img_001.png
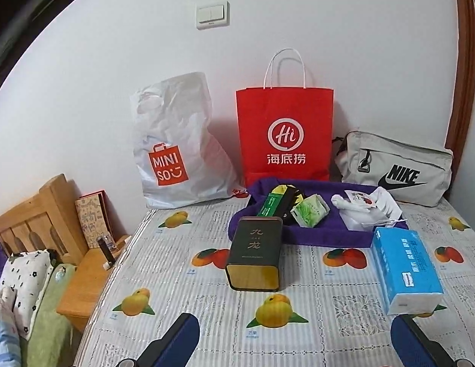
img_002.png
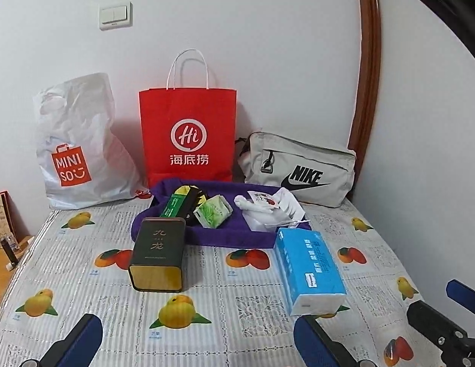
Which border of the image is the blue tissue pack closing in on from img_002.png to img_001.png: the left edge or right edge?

Right edge.

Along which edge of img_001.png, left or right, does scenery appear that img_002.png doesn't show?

Left.

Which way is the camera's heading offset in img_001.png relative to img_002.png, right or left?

Left.

